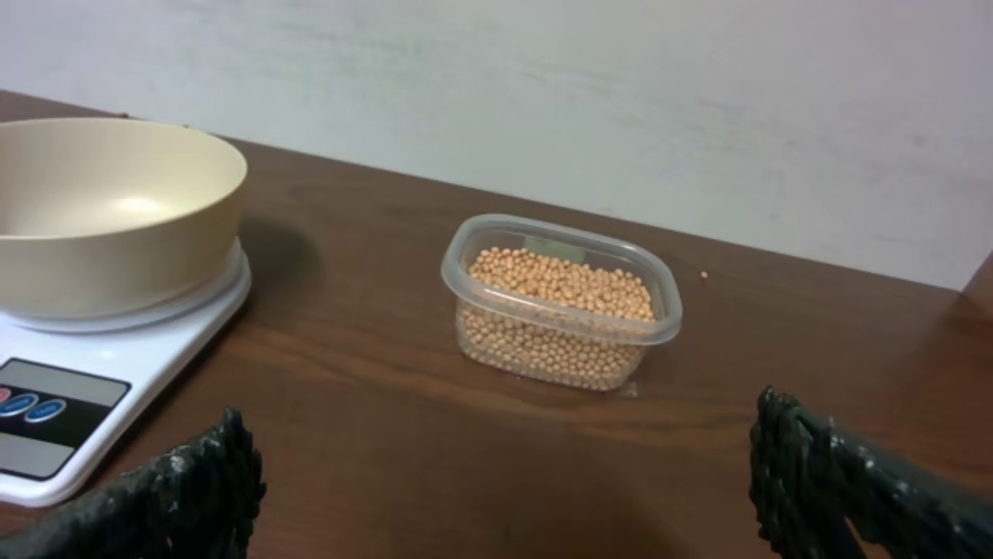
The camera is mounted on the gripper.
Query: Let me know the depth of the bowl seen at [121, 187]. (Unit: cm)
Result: 35.5 cm
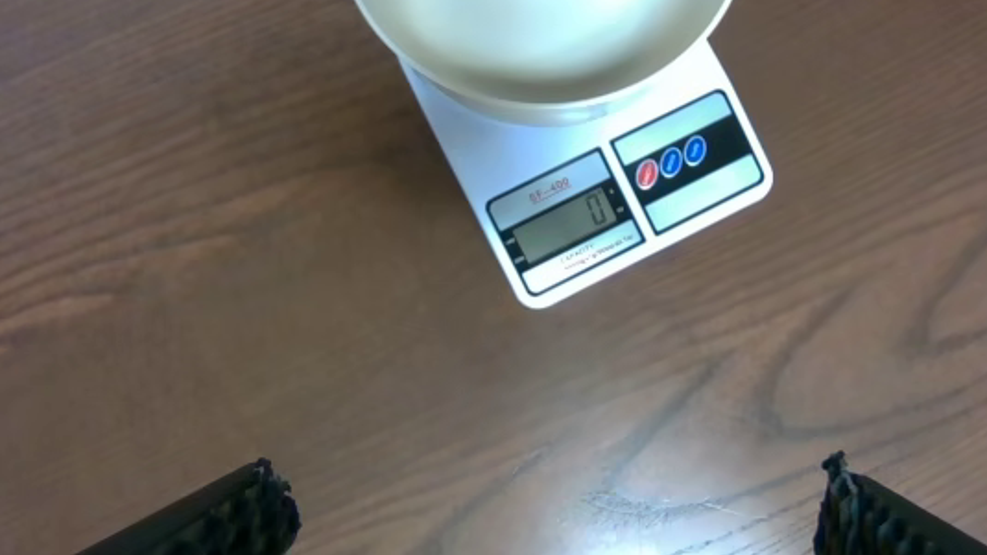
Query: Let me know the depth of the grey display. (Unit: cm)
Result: 31.2 cm
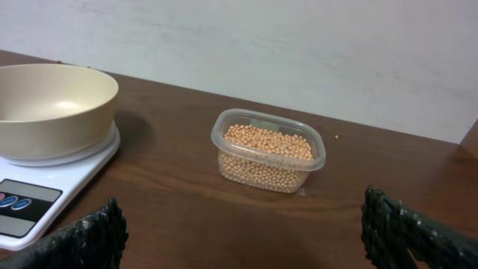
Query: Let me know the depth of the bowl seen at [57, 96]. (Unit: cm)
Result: 35.8 cm
